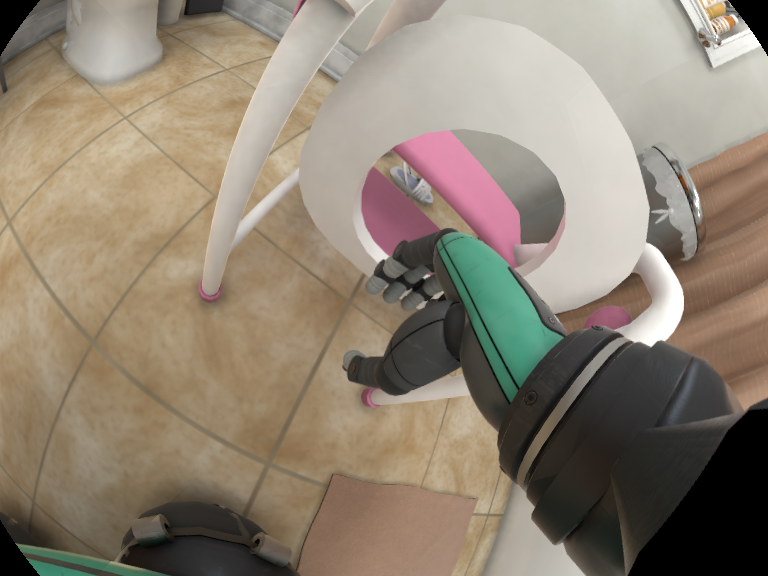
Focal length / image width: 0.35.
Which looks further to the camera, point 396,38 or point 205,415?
point 205,415

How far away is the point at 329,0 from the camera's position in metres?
0.066

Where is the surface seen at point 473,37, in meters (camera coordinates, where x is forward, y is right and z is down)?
(0.094, 0.048, -0.133)

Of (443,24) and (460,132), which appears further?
(460,132)

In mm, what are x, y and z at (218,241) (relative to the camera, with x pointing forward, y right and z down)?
(216, -153, -43)

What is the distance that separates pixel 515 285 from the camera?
0.308ft

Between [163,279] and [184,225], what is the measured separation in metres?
0.094

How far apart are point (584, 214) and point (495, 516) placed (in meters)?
0.811

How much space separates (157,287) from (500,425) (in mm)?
420

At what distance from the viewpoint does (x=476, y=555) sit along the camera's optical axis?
442 millimetres

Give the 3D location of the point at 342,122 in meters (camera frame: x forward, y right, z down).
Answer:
(0.177, -0.031, -0.125)

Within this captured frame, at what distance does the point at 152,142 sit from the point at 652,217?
1.034m

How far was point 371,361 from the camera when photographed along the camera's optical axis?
0.142 metres

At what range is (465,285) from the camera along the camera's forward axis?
10.0 cm

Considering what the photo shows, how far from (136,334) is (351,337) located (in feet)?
1.140

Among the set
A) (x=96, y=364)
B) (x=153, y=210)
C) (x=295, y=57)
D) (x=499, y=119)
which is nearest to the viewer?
(x=295, y=57)

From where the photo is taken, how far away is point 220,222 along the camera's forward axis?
0.194 metres

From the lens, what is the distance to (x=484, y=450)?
572 mm

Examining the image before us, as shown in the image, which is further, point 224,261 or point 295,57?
point 224,261

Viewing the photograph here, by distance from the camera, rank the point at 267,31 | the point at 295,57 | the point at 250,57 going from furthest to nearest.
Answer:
the point at 267,31, the point at 250,57, the point at 295,57

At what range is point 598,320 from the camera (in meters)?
0.212

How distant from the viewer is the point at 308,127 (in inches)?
21.81

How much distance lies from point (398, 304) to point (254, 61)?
784mm
